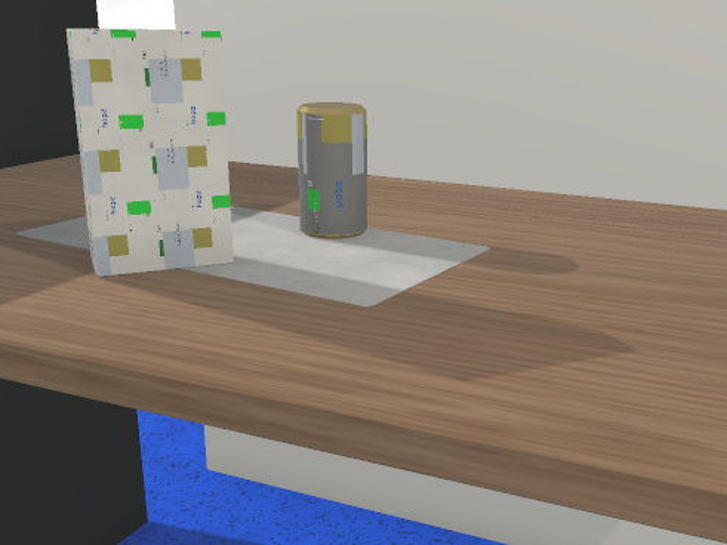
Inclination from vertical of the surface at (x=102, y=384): 0°
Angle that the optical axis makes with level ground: 16°
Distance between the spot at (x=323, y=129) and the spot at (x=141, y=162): 178mm
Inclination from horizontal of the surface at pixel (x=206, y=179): 90°
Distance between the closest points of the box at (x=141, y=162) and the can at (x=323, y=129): 93mm
